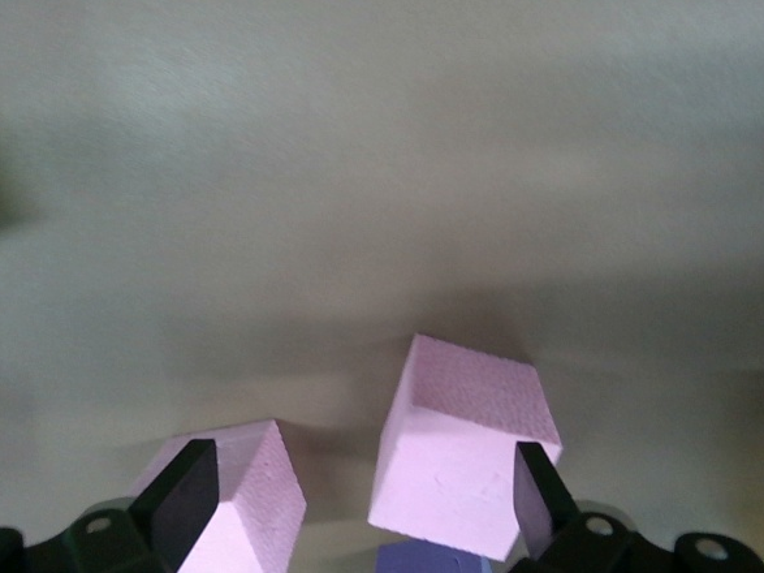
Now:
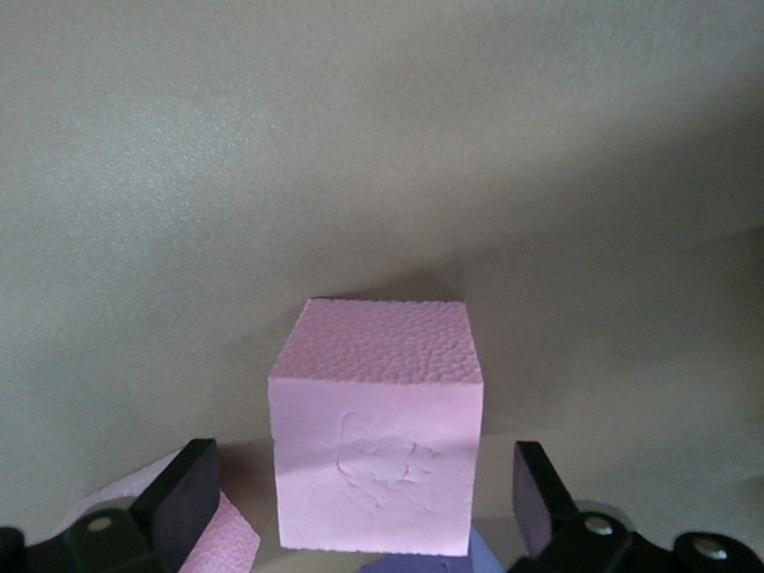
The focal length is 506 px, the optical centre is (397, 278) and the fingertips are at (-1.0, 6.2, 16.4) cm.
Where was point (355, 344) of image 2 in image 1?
[464, 388]
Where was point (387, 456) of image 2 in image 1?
[473, 478]
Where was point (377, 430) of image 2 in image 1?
[473, 458]
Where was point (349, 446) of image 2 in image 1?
[449, 464]
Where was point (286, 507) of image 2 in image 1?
[385, 495]
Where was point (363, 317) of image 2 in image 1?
[463, 363]
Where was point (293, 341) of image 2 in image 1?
[418, 374]
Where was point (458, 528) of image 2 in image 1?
[504, 541]
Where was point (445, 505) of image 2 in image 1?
[502, 523]
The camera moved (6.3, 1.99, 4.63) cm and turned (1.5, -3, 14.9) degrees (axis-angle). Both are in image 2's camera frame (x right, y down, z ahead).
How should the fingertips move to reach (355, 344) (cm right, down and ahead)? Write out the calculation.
Same point in image 1: (464, 388)
Lens distortion: small
Corrected for the turn = (464, 388) rotated by (-1.5, 3, -14.9) degrees = (520, 378)
Shift in x = 520 − 355 = 165 px
Pixels from centre = 520 − 397 = 123 px
Depth = (focal length × move right − pixels from centre × move ahead) / shift = (506 × 6.3 − 123 × 4.63) / 165 = (3187.8 − 569.49) / 165 = 2618.31 / 165 = 15.9 cm
Right of the camera = (x − centre x) × depth / focal length = (355 − 397) × 15.9 / 506 = -1.3 cm
Down from the camera = (y − centre y) × depth / focal length = (344 − 278) × 15.9 / 506 = 2.1 cm
Offset = (right, down, depth) − fingertips = (-1.3, 2.1, 15.9) − (-1.0, 6.2, 16.4) = (-0.3, -4.1, -0.5) cm
Between the fingers? no
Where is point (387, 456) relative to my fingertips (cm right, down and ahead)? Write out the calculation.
Same point in image 1: (473, 478)
Lens distortion: small
Corrected for the turn = (473, 478) rotated by (-1.5, 3, -14.9) degrees = (553, 465)
Shift in x = 553 − 387 = 166 px
Pixels from centre = 553 − 397 = 156 px
Depth = (focal length × move right − pixels from centre × move ahead) / shift = (506 × 6.3 − 156 × 4.63) / 166 = (3187.8 − 722.28) / 166 = 2465.52 / 166 = 14.9 cm
Right of the camera = (x − centre x) × depth / focal length = (387 − 397) × 14.9 / 506 = -0.3 cm
Down from the camera = (y − centre y) × depth / focal length = (456 − 278) × 14.9 / 506 = 5.2 cm
Offset = (right, down, depth) − fingertips = (-0.3, 5.2, 14.9) − (-1.0, 6.2, 16.4) = (0.7, -1.0, -1.5) cm
Between the fingers? maybe
